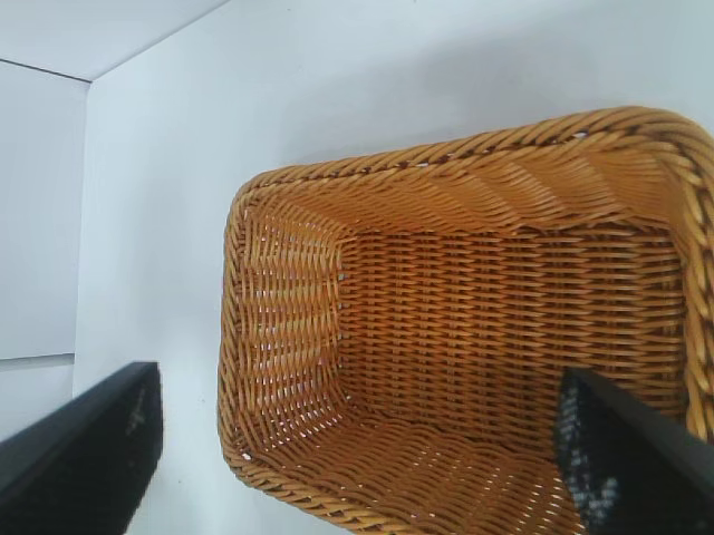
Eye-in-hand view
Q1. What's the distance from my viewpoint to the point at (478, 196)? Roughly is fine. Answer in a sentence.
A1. The depth is 0.28 m.

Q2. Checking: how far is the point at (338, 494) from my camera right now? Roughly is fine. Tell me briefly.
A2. 0.29 m or so.

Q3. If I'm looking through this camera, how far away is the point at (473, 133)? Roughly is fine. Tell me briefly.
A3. Around 0.34 m.

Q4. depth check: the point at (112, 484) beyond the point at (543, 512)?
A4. no

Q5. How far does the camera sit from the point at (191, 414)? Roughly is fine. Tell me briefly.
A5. Estimated at 0.52 m.

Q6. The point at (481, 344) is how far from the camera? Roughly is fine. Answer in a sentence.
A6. It's about 0.32 m away.

